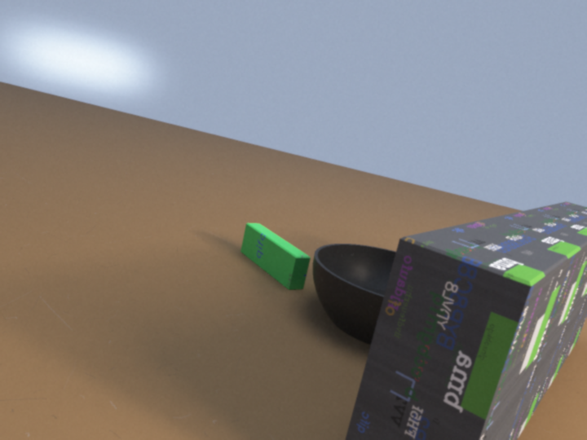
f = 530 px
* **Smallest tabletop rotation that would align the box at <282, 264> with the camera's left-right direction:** 57 degrees
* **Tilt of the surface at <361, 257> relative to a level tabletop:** 79 degrees
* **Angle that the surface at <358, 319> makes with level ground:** 63 degrees
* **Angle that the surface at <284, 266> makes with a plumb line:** 0 degrees
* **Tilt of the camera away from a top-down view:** 77 degrees
